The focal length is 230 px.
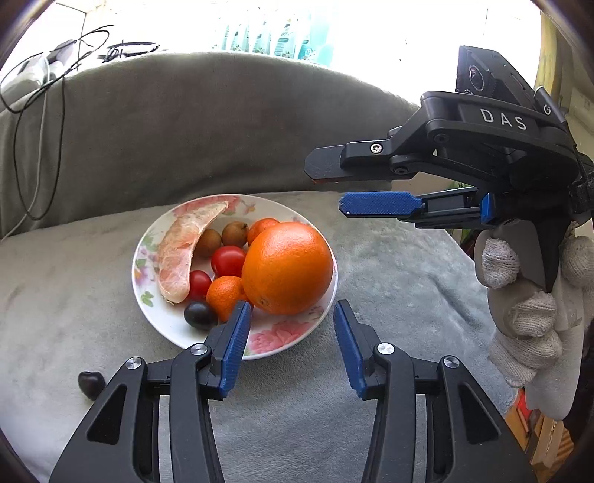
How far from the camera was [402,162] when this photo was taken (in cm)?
8.2

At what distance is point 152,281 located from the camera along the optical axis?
15.8 cm

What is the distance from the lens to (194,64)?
17.4 cm

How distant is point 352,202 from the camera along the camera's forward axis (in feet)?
0.522

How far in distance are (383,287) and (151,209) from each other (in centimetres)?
29.2

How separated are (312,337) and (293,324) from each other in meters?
0.030

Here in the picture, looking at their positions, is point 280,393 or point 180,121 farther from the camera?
point 180,121

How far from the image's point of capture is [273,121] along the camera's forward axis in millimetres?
267

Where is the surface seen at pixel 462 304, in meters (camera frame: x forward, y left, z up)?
(0.230, -0.222, -0.075)

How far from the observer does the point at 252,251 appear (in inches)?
5.94

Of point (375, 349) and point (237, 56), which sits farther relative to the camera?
point (237, 56)

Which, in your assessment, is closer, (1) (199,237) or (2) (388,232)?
(1) (199,237)

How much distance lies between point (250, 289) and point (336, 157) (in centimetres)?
9.7

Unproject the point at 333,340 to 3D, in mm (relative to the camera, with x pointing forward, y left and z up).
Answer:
(179, -34, -78)

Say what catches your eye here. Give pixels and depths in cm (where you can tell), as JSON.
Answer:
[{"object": "dark grape", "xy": [198, 316], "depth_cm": 13.7}, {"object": "flowered plate", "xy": [276, 344], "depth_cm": 14.1}, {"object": "loose dark fruit", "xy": [90, 383]}, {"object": "grey blanket", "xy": [389, 282], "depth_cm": 24.0}, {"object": "large orange", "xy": [287, 268], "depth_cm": 13.8}, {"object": "cherry tomato", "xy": [227, 260], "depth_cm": 18.3}]

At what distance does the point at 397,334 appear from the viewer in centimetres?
19.2

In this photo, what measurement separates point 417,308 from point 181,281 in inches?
9.20

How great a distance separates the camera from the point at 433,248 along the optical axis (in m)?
0.311
